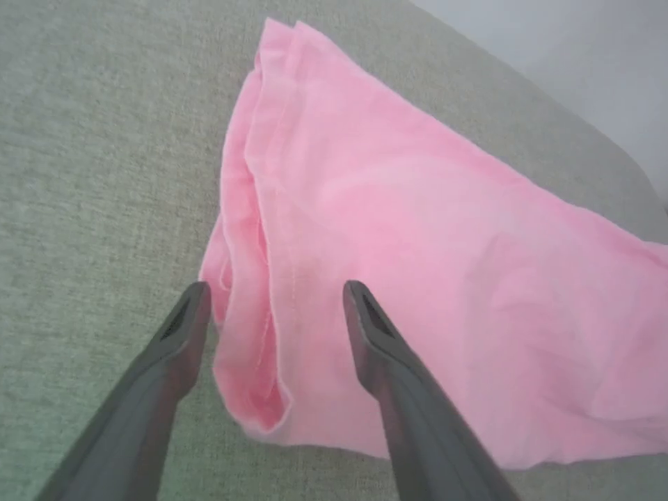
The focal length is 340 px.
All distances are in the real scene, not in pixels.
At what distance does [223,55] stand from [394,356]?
0.483 feet

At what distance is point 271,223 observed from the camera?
4.81 inches

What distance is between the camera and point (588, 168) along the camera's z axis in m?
0.339

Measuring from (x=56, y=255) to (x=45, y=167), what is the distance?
0.098 ft

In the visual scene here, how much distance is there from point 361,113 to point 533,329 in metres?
0.136

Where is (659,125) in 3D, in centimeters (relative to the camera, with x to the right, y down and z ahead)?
(61.8, -23.8, 68.6)

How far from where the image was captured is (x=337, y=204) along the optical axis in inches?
5.85

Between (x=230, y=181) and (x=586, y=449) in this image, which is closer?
(x=230, y=181)

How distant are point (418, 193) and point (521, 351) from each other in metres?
0.091

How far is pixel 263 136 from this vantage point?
134 millimetres

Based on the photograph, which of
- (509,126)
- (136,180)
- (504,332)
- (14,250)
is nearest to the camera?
(14,250)

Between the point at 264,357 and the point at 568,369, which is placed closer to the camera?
the point at 264,357

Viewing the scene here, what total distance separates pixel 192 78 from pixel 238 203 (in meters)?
0.062

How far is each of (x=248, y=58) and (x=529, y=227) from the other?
177 mm

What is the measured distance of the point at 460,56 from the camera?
0.289 metres

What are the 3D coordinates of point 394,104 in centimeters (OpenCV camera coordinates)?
(3.2, -7.8, 18.5)

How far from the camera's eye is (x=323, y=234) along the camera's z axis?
13.9 centimetres

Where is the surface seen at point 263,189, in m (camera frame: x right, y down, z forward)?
(-0.026, -0.023, 0.125)

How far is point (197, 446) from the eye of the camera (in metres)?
0.105

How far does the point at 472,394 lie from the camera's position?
0.156 m

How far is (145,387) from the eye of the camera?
63 mm

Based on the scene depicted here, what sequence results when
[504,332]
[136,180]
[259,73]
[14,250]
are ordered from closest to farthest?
[14,250] → [136,180] → [259,73] → [504,332]

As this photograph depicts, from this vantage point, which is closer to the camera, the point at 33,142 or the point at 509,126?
the point at 33,142
